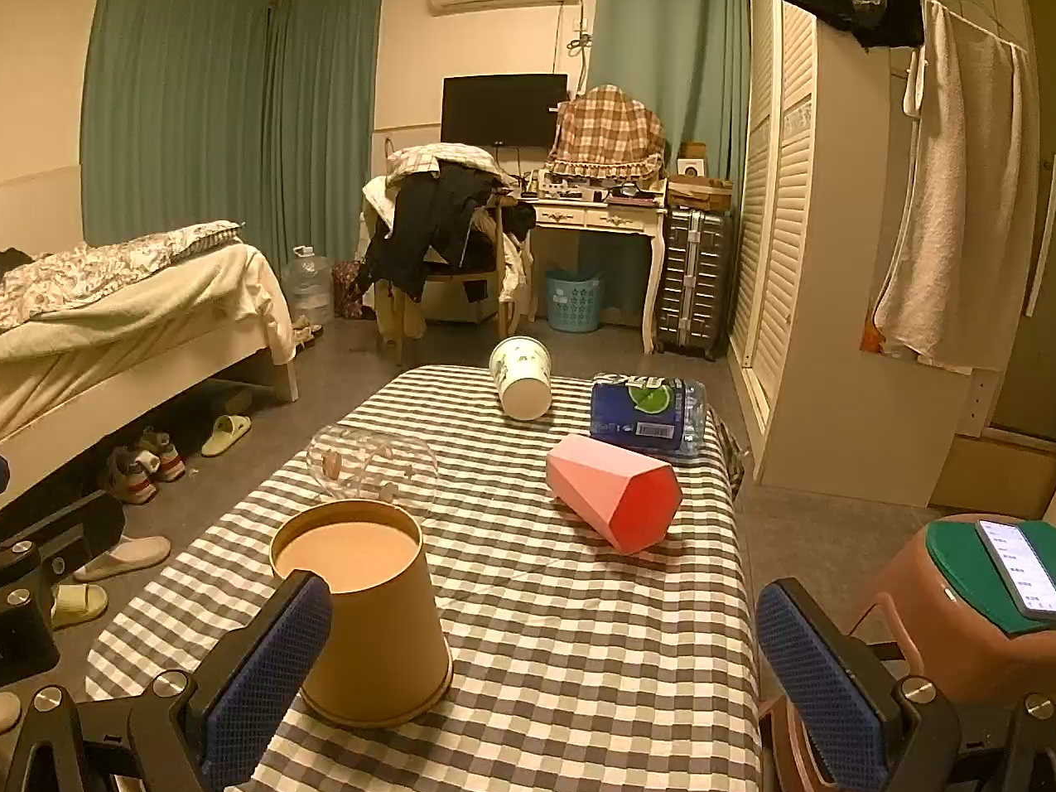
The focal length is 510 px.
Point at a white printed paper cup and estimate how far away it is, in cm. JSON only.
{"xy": [521, 376], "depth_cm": 52.4}
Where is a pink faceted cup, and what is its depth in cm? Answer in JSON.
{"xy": [613, 490], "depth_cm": 33.1}
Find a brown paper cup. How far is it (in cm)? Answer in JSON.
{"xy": [373, 619], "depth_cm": 19.5}
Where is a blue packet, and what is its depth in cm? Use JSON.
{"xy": [646, 408], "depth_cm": 46.7}
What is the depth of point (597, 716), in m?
0.230
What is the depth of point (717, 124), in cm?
225.2
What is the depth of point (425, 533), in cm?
36.5
